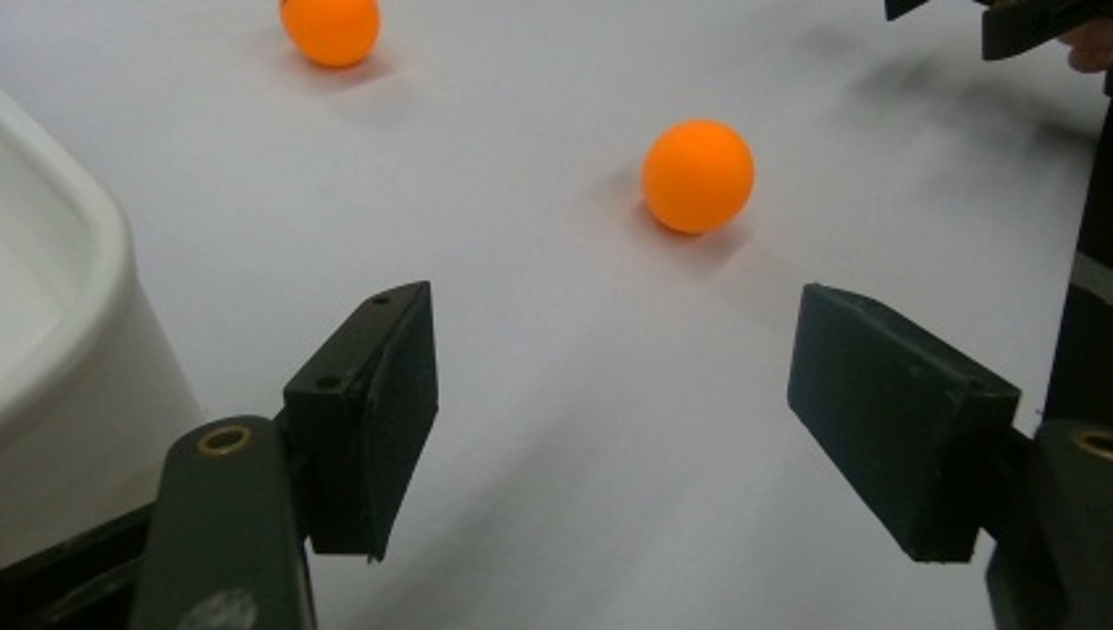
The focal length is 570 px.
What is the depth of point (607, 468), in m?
0.155
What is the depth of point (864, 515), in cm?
15.9
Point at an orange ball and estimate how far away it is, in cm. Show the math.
Pixel: (696, 166)
Endpoints: (641, 177), (752, 177)
Apparent span = 752 - 641 = 111 px
Physical span ≈ 3.8 cm
Depth = focal length × physical span / apparent span = 570 × 3.8 / 111 = 19.5 cm
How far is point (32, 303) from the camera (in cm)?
15.3
